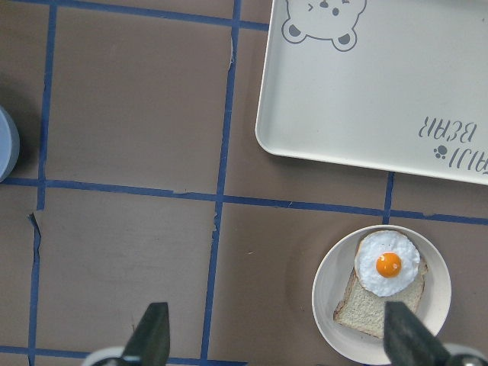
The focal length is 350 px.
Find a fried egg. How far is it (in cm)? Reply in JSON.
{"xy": [386, 259], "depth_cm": 47.8}
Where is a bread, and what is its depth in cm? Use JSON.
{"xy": [360, 312], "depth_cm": 49.6}
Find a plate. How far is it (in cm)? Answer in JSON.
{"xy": [363, 348], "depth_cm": 50.8}
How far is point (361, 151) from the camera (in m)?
0.498
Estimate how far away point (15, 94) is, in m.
0.466
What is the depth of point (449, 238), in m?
0.517
